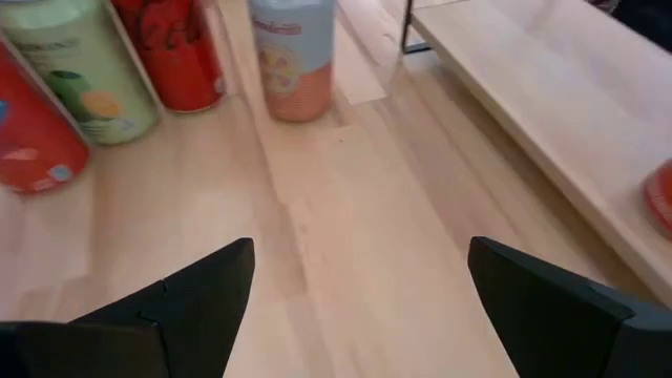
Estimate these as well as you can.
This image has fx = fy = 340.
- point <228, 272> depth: 86 mm
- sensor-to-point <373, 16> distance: 437 mm
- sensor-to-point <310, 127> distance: 316 mm
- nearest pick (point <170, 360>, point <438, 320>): point <170, 360>
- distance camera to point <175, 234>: 249 mm
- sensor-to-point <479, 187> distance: 279 mm
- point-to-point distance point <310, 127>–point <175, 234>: 147 mm
